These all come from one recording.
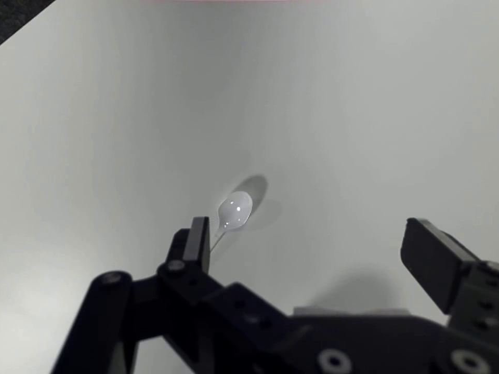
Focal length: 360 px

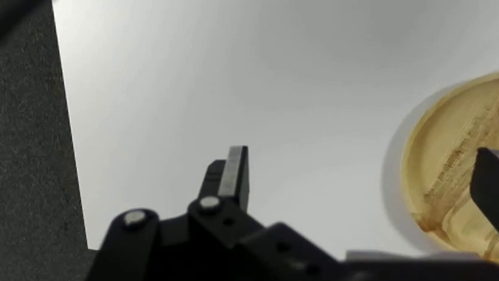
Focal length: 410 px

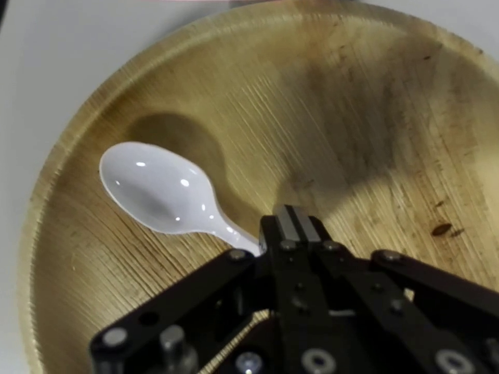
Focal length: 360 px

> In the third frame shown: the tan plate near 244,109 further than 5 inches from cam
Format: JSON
{"result": true}
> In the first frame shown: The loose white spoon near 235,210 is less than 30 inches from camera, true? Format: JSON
{"result": true}
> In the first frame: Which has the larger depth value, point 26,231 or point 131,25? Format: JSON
{"result": "point 26,231"}
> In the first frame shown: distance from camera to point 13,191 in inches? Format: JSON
{"result_in": 17.4}
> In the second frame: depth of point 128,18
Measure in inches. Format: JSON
{"result_in": 19.4}
